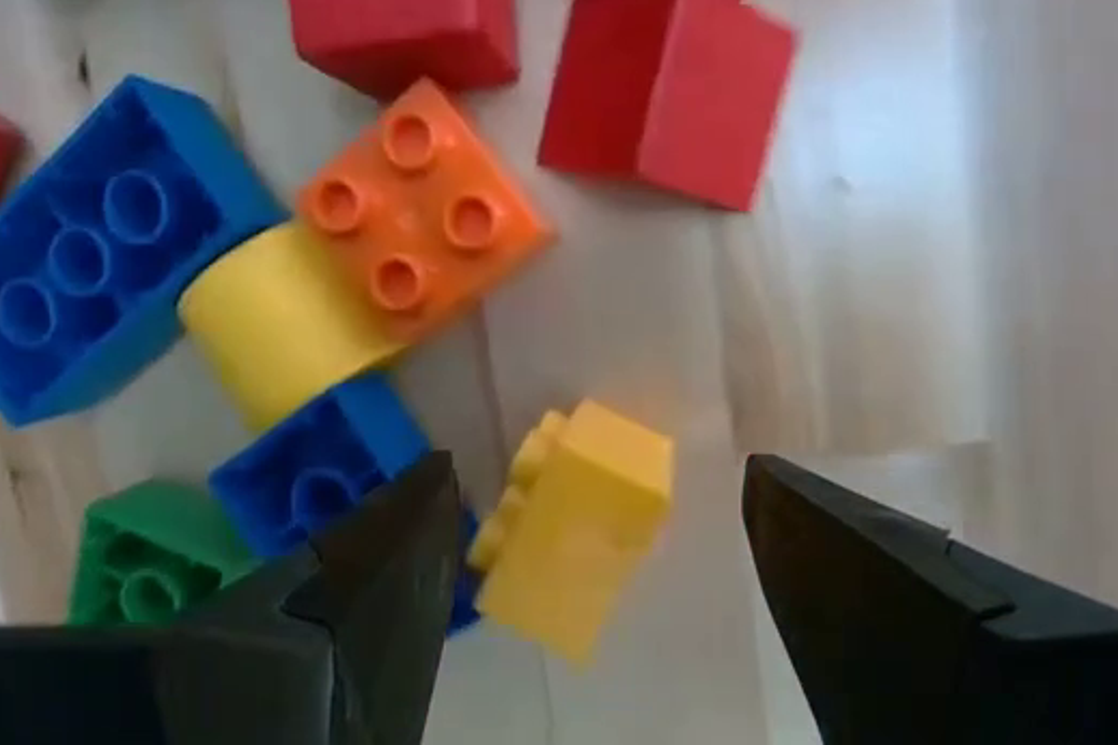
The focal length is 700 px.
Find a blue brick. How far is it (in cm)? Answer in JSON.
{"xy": [328, 470], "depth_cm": 12.2}
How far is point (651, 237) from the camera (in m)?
0.127
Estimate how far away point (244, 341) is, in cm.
12.1
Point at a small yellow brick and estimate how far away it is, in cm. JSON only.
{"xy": [576, 524], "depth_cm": 10.7}
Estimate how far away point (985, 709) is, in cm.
5.7
